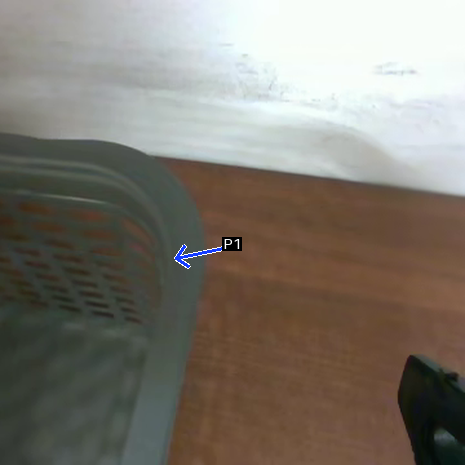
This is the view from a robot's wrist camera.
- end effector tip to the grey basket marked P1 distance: 10 cm
